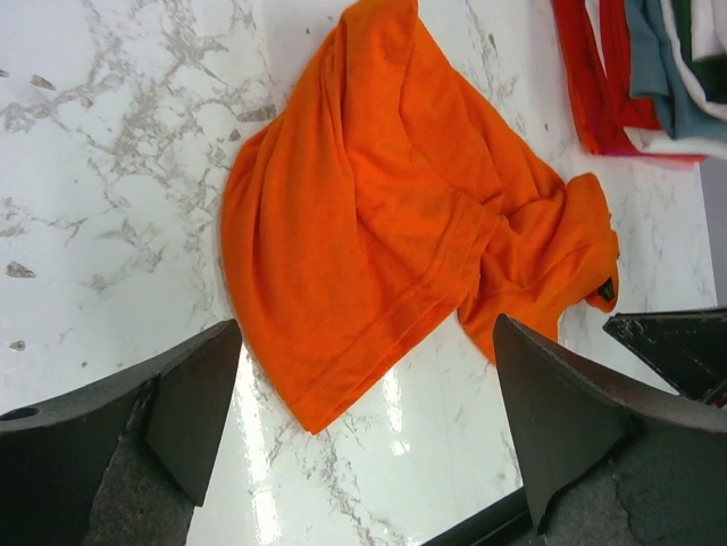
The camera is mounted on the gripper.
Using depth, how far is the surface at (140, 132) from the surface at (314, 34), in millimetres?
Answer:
133
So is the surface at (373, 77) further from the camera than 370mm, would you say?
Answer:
No.
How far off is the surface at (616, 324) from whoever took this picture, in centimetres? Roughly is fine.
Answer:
34
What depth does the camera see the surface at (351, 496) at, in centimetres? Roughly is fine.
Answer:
28
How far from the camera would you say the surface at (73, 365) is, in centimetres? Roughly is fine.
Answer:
21
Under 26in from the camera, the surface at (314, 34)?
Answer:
Yes.
